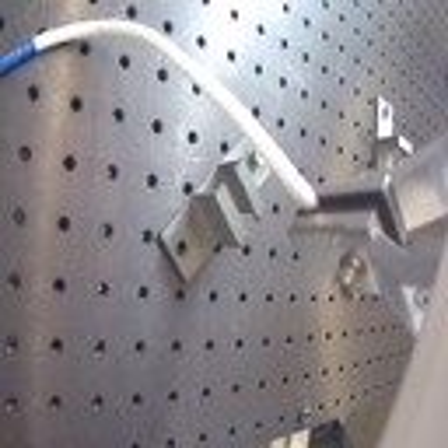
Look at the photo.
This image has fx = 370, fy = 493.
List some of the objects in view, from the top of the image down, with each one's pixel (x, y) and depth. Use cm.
gray metal bracket: [390, 148], 34.3 cm
gray metal bracket: [211, 218], 22.0 cm

